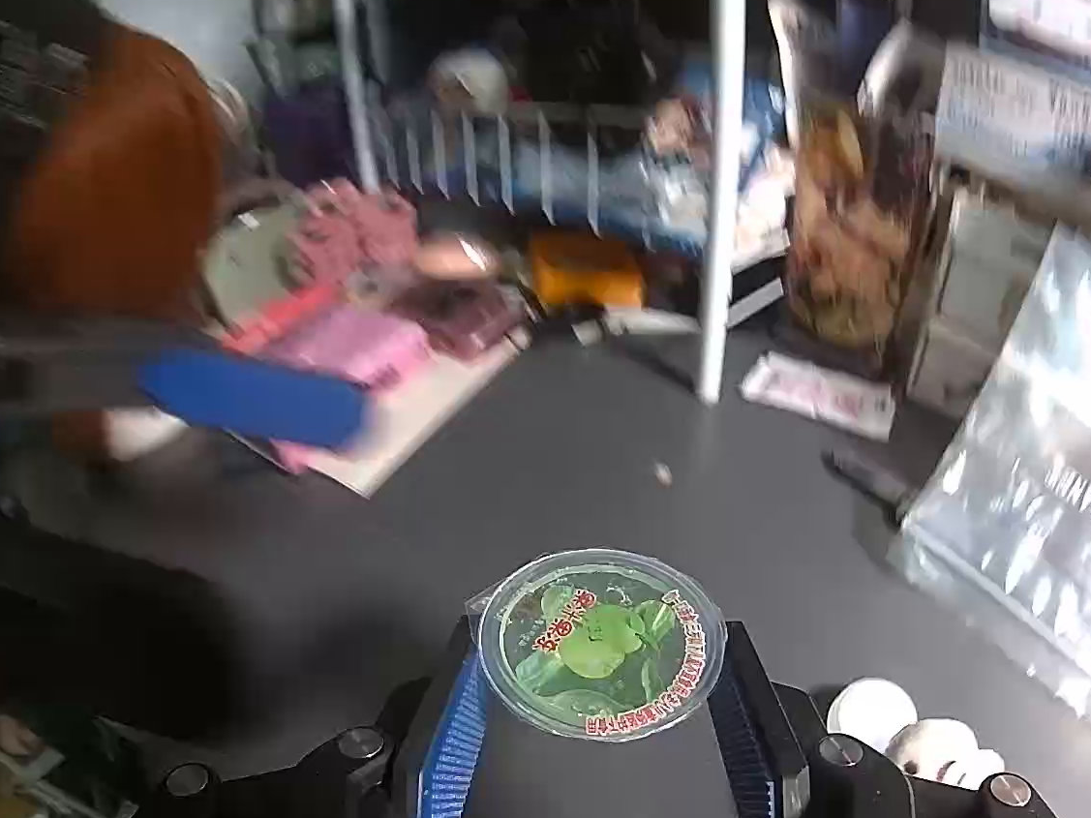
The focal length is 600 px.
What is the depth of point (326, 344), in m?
0.309
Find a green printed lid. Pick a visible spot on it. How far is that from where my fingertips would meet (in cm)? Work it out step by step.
Where the fingertips would meet: at (597, 648), depth ≈ 12.9 cm
Green printed lid: at (596, 642), depth ≈ 10.8 cm
Ahead = object depth − fingertip depth = 10.8 − 12.9 = -2.1 cm
Right of the fingertips ≈ 0.0 cm
Down from the fingertips ≈ -0.7 cm
Total distance = √(ahead² + right² + down²) = √((-2.1)² + 0.0² + (-0.7)²) = 2.2 cm
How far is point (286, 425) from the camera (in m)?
0.124
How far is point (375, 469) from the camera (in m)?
0.285
